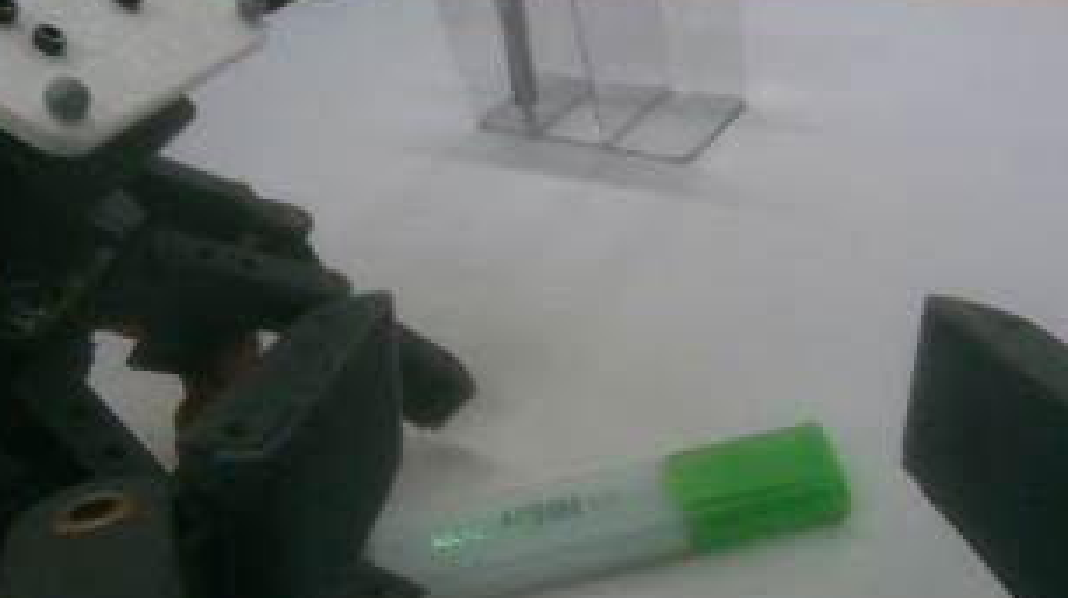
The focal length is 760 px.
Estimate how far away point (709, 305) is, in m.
0.250
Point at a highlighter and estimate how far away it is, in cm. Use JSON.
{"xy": [632, 512], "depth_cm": 17.9}
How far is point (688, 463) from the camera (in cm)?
18.6
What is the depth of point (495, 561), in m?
0.177
